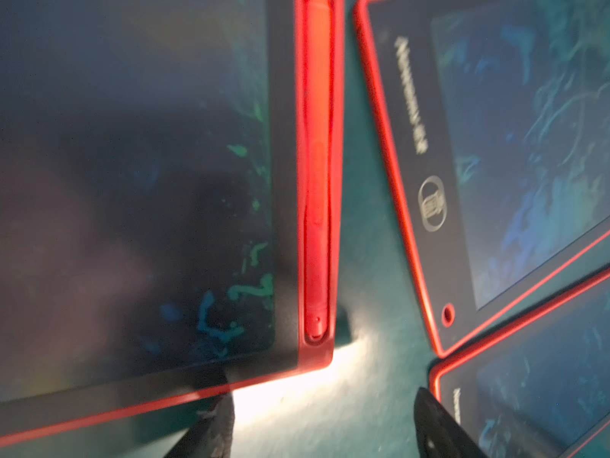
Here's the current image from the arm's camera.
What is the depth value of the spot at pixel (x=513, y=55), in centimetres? 10.8 centimetres
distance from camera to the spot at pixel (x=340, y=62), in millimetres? 86 millimetres
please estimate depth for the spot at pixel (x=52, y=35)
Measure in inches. 2.7 inches
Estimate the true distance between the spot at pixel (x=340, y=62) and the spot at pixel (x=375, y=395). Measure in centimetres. 12.7 centimetres
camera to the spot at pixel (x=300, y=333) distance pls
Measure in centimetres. 9.5 centimetres
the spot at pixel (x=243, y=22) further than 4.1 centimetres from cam yes
